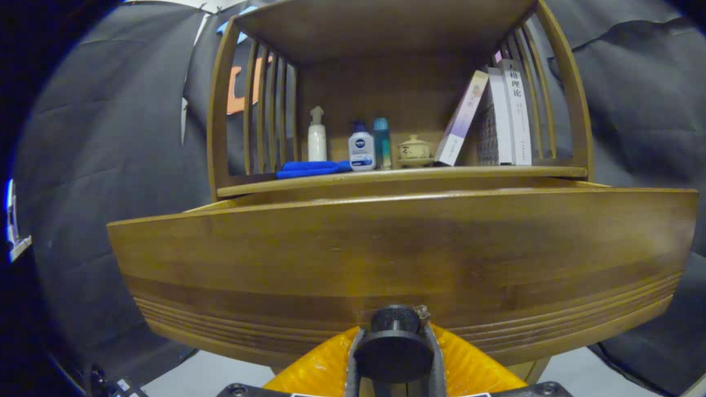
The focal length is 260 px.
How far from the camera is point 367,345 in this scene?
96 millimetres

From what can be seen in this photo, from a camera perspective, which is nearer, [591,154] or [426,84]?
[591,154]

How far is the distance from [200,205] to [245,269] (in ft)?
3.813

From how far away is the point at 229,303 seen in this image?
0.504ft

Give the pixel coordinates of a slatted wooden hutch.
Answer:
[391,17]

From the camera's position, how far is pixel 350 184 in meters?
0.331

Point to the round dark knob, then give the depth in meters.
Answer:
(393, 347), 0.093 meters

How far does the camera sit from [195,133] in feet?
3.448

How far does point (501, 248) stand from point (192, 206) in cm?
127.9

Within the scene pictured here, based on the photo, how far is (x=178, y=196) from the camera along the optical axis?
100.0 centimetres

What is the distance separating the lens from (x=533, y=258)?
4.61 inches

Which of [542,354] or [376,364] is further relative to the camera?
[542,354]

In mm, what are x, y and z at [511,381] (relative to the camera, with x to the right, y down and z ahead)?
(55, 77, 58)

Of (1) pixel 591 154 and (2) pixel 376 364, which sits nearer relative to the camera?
(2) pixel 376 364

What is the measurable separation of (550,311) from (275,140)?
57.7 centimetres

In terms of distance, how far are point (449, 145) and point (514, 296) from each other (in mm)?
387

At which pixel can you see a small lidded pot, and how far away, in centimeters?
[414, 150], 55.2 centimeters

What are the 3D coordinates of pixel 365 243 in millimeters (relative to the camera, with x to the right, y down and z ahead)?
(6, 26, 132)

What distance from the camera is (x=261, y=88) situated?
1.582 feet

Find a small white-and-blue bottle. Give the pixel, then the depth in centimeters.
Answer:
(362, 150), 61.1 centimeters

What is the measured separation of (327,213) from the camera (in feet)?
0.439

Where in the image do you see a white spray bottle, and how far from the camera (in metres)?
(316, 135), 0.621 metres
